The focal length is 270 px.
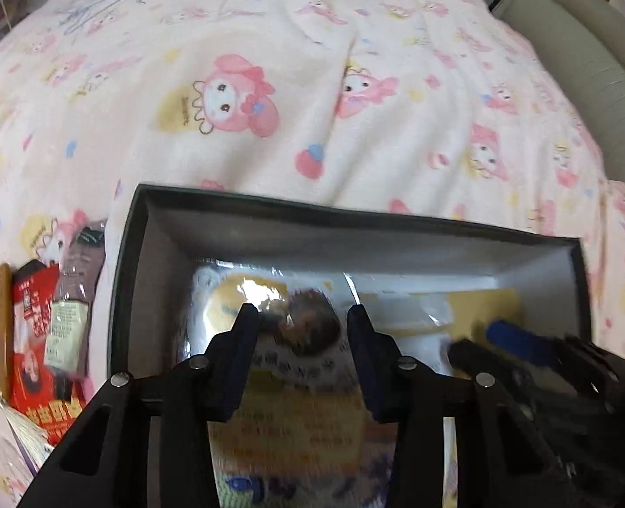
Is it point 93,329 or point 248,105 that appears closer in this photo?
point 93,329

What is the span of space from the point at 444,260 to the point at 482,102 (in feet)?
0.94

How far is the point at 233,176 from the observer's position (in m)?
0.19

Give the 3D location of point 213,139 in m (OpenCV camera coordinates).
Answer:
(-0.074, -0.086, 0.181)

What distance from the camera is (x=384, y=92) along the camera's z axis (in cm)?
23.2

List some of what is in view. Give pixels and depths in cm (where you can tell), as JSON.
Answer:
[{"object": "wrapped cartoon sticker", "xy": [297, 330], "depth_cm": 14.2}, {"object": "orange printed card", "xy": [297, 427], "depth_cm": 12.4}, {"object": "brown sachet", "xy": [72, 308], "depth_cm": 12.3}, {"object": "blanket", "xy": [302, 87], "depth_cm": 20.9}, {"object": "red packet", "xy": [37, 352]}]

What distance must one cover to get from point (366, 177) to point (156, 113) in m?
0.18

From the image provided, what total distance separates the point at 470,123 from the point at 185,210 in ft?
1.06

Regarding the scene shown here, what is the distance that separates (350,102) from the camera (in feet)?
0.77

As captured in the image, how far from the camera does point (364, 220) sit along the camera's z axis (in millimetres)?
107

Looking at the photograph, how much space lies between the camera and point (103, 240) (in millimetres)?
160

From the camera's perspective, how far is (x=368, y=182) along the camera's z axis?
22.1cm

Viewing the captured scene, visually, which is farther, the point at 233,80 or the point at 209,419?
the point at 233,80

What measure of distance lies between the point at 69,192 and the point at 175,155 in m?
0.12

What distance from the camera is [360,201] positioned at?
217 mm

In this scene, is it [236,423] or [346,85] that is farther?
[346,85]

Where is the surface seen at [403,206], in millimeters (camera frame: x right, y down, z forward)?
(79, -40, 223)

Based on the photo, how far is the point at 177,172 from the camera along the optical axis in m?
0.17
